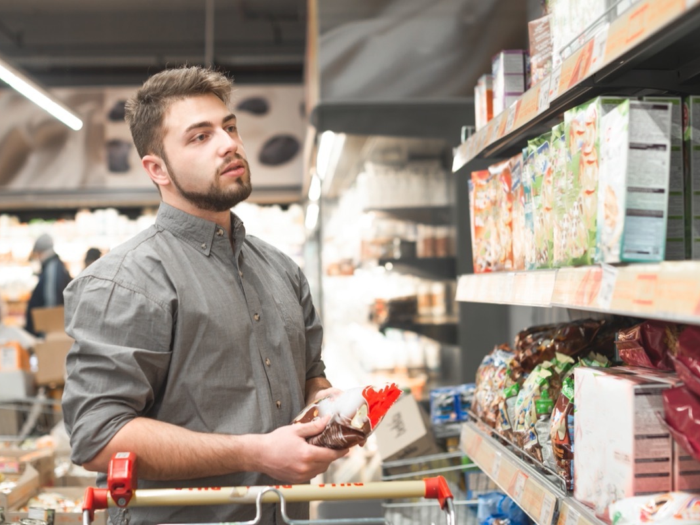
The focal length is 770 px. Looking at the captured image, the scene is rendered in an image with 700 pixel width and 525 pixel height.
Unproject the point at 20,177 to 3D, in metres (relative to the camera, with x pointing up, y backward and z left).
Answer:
(0.99, -9.04, 3.86)

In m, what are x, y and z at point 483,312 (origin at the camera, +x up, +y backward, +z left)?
(-0.25, -3.76, -0.66)

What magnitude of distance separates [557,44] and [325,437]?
97 centimetres

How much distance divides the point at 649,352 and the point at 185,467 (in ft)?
3.21

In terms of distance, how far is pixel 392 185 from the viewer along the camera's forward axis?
4.36 meters

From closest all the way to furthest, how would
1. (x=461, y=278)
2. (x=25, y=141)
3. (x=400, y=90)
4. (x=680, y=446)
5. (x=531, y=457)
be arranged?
(x=680, y=446) < (x=531, y=457) < (x=461, y=278) < (x=400, y=90) < (x=25, y=141)

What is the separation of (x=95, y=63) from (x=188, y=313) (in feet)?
30.3

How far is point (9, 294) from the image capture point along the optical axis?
988cm

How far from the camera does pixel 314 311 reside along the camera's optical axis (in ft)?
7.53

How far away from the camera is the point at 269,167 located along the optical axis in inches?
367

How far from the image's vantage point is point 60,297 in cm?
726

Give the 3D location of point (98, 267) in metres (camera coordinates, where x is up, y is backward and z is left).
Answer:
(-0.01, -1.81, 0.59)

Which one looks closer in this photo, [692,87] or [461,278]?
[692,87]

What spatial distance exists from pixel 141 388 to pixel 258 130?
306 inches

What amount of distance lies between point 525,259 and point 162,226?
0.93 meters

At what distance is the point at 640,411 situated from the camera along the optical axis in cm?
117

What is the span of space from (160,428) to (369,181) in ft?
9.82

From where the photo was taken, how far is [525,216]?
1757 mm

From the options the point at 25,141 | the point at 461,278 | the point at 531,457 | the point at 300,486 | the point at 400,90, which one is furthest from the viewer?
the point at 25,141

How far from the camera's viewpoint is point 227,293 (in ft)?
6.27

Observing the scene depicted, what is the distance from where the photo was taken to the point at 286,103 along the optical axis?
9272 mm

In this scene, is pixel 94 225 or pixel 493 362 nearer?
pixel 493 362

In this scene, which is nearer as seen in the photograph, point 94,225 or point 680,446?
point 680,446
